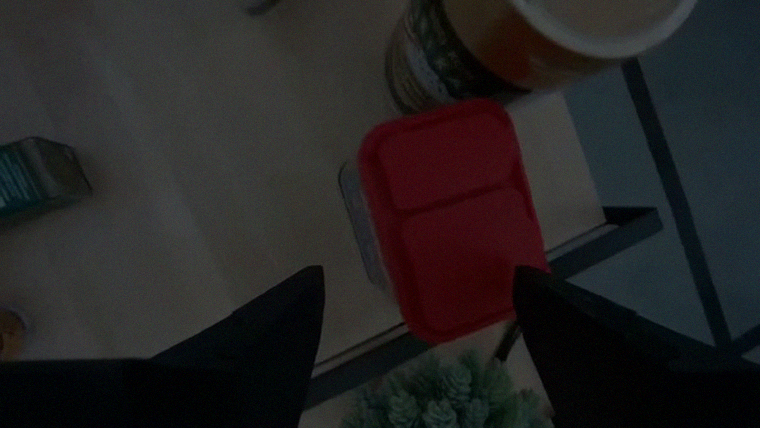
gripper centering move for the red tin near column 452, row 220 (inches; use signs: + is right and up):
(0.3, 0.7)
